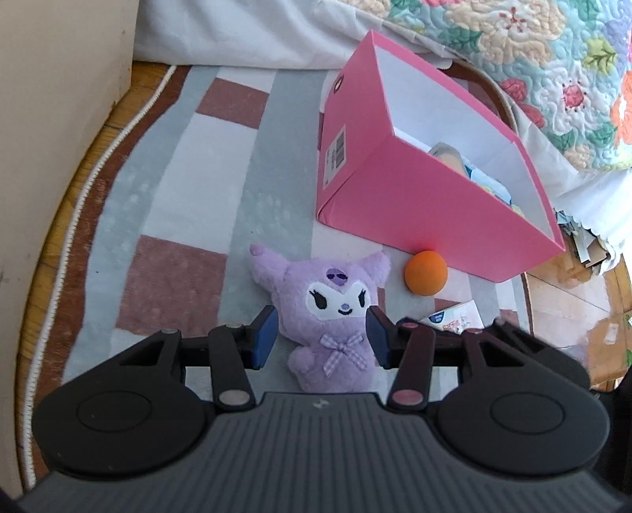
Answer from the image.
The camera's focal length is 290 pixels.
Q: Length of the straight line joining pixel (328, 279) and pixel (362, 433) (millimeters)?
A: 140
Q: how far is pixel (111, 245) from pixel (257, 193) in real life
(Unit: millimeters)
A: 125
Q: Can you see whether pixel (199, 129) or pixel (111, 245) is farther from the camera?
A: pixel (199, 129)
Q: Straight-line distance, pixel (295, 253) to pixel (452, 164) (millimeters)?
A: 195
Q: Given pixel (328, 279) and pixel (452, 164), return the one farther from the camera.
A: pixel (452, 164)
